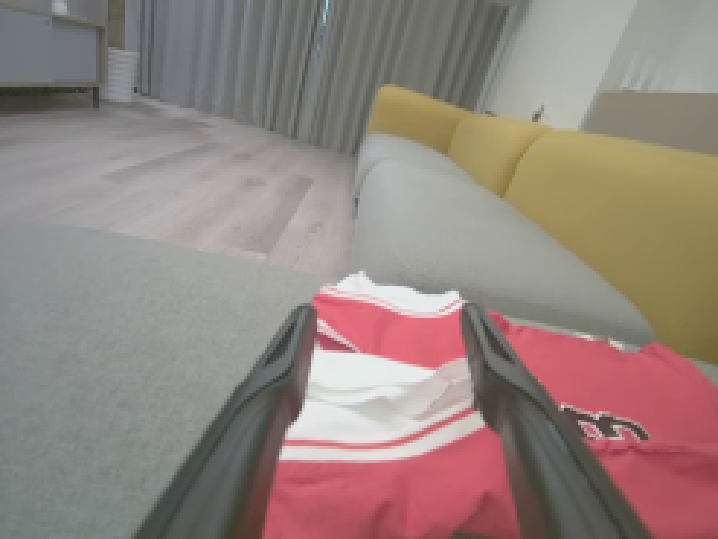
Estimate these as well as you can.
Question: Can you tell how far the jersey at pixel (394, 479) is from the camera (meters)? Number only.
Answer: 0.17

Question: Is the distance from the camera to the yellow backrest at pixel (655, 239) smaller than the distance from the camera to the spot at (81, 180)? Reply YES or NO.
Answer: YES.

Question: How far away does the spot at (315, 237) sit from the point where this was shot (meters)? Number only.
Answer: 1.49

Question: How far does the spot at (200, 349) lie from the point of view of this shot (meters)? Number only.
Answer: 0.24

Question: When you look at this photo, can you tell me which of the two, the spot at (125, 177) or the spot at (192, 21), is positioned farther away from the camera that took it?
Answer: spot at (192, 21)

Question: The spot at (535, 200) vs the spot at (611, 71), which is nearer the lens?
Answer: spot at (535, 200)

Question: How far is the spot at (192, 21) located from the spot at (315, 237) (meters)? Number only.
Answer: 2.86

